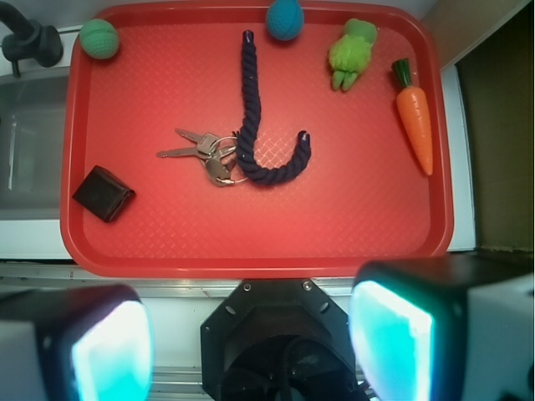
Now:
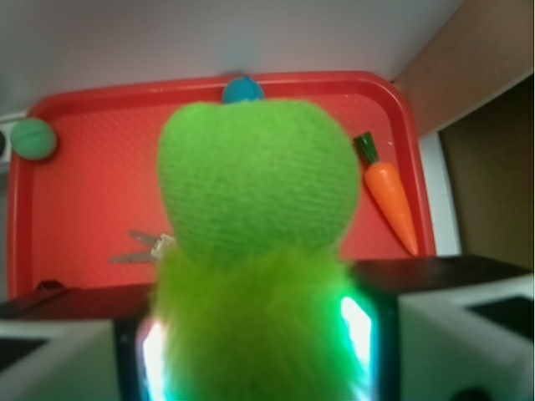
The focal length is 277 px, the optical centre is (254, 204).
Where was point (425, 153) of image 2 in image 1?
[446, 86]
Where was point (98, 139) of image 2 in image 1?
[152, 48]
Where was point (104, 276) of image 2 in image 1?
[151, 166]
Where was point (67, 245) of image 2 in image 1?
[119, 138]
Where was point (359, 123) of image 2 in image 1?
[388, 53]
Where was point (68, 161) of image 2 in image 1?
[123, 66]
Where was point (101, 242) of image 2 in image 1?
[150, 138]
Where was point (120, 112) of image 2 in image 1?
[173, 27]
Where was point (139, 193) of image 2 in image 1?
[186, 97]
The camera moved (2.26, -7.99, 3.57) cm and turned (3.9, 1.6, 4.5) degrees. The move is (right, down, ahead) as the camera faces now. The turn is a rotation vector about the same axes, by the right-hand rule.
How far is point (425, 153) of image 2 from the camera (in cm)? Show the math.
Match in image 1: (446, 86)
Lens distortion: too large to triangulate
Depth ≈ 28.1 cm
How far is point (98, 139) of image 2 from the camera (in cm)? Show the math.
Match in image 1: (152, 48)
Lens distortion: too large to triangulate
Depth ≈ 27.7 cm
